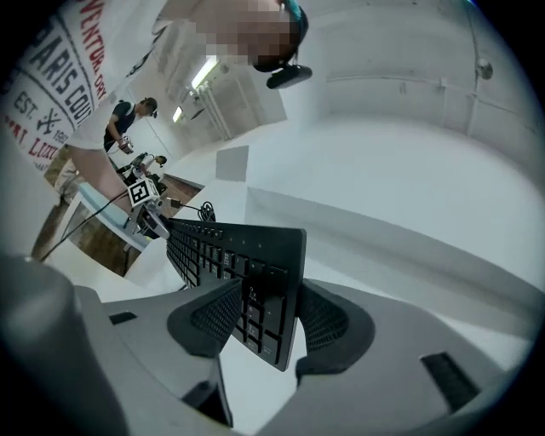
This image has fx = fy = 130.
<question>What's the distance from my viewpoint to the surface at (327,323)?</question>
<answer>6.4 cm.</answer>
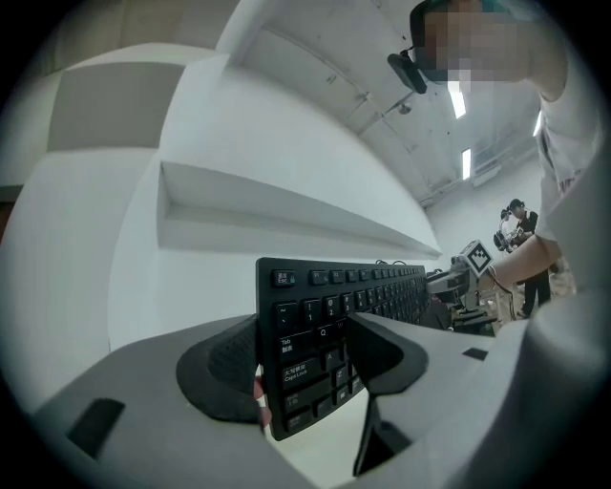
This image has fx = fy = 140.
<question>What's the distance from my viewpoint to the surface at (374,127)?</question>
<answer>148.3 cm.</answer>
